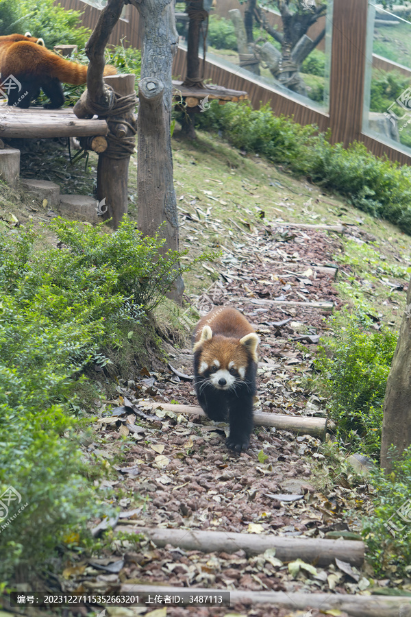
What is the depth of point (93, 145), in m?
14.164
